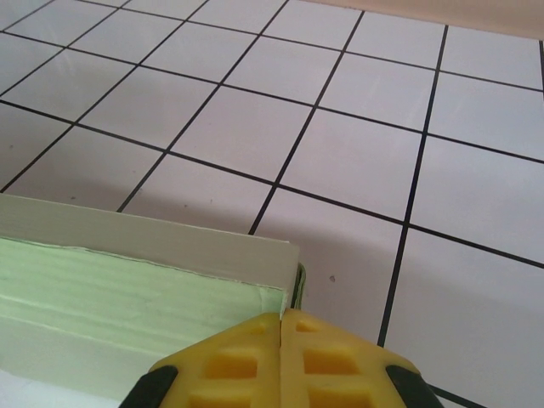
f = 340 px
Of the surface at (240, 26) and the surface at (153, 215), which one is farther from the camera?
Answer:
the surface at (240, 26)
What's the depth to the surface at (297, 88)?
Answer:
33.0 centimeters
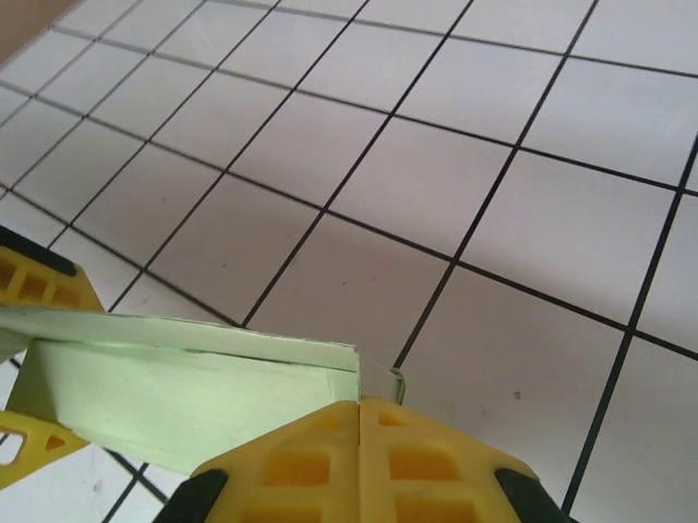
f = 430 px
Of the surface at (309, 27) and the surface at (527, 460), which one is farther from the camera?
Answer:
the surface at (309, 27)
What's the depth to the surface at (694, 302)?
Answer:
22.5 centimeters
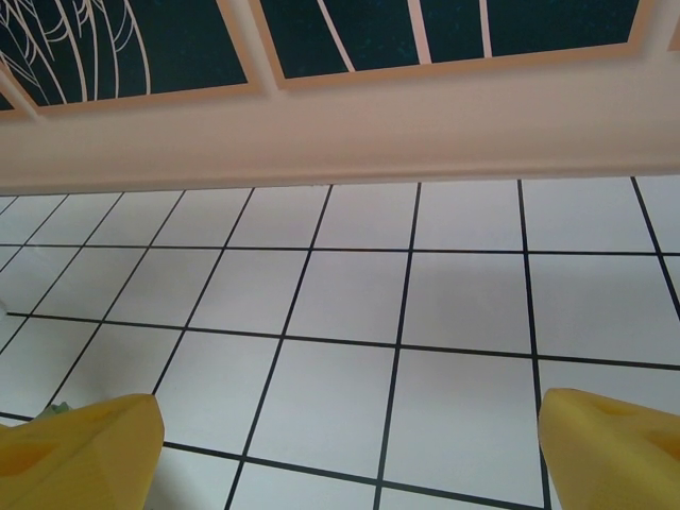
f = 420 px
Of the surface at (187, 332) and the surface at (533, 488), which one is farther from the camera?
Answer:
the surface at (187, 332)
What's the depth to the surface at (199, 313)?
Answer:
39.9 centimeters
